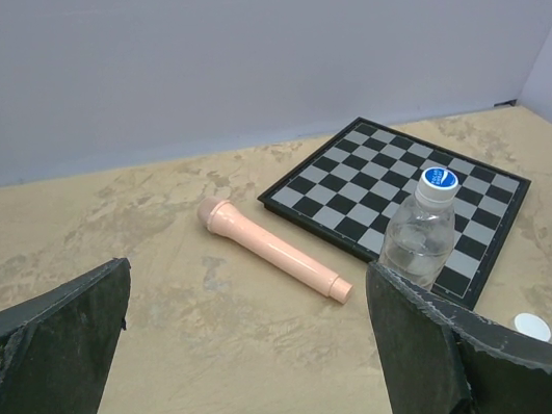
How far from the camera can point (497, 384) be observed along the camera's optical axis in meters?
0.065

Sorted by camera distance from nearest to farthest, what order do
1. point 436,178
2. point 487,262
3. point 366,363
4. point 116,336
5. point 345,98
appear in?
point 116,336 < point 436,178 < point 366,363 < point 487,262 < point 345,98

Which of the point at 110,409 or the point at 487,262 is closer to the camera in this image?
the point at 110,409

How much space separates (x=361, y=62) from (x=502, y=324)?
0.493m

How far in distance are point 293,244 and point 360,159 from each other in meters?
0.216

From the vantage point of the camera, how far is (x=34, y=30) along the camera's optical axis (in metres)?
0.541

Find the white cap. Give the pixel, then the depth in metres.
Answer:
(531, 326), 0.465 metres

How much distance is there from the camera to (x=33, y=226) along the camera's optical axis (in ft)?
1.861

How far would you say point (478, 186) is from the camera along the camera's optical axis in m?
0.639

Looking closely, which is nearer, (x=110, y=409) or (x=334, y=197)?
(x=110, y=409)

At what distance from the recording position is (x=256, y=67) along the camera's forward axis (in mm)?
681

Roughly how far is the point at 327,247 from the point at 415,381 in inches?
18.02

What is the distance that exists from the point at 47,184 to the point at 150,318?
1.067ft

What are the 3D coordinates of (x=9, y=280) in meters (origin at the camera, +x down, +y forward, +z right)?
(0.092, 0.497, -0.333)

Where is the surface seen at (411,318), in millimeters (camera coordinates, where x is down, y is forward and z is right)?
(28, 103, 34)

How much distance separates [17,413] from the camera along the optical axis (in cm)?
8.1

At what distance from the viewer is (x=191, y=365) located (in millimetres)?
426

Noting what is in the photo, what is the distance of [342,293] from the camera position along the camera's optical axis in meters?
0.475
